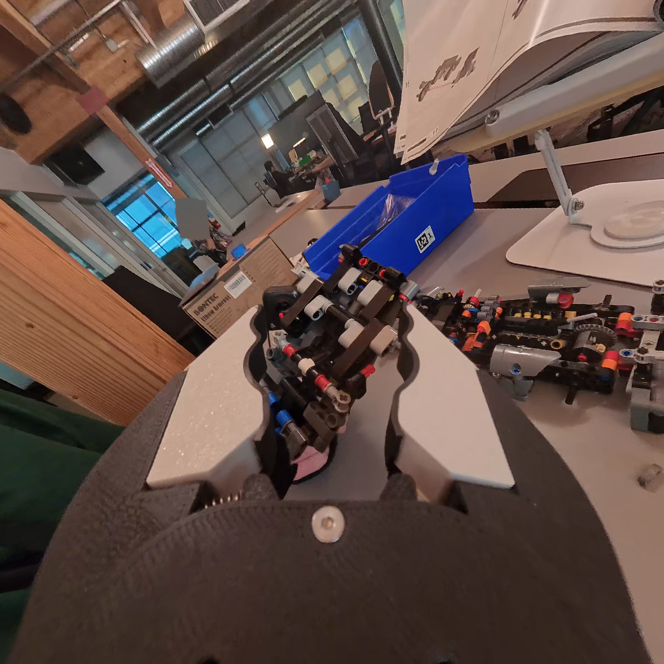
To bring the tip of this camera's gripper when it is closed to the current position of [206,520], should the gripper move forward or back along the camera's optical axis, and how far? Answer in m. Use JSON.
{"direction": "back", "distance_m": 0.103}

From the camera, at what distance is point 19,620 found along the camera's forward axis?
6.83 inches

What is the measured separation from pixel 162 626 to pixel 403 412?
2.35 inches

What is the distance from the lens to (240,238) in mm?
2429

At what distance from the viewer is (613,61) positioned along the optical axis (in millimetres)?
199

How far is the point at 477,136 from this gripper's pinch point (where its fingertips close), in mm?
296

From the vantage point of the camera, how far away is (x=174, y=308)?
1.292m

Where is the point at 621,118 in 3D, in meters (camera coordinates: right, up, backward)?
(1.780, 1.312, -1.712)

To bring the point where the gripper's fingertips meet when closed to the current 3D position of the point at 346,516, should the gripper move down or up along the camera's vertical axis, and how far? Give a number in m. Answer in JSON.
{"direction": "down", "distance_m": 0.049}

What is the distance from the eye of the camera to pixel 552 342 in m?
0.233

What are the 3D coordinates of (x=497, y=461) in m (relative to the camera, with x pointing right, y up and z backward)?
(0.038, -0.030, -0.064)

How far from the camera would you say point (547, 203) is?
1.420 feet

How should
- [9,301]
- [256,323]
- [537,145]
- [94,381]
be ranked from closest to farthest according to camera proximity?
[256,323] → [537,145] → [9,301] → [94,381]

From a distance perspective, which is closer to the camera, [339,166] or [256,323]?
[256,323]

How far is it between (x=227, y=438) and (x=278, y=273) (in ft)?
2.367

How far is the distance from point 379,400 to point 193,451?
0.292 metres

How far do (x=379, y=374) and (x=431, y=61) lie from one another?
1.254 ft

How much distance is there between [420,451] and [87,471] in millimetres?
337

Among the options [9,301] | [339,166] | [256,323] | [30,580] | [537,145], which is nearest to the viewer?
[256,323]

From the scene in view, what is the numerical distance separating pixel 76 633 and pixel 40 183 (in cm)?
554.0

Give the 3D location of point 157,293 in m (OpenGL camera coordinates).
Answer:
(-0.819, 0.182, -1.306)

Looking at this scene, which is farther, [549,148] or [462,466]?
[549,148]

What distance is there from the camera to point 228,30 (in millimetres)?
3627

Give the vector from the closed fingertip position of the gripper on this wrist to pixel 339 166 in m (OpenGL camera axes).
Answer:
(0.047, 0.988, -1.532)

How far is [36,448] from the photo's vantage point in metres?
0.245

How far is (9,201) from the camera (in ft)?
10.203
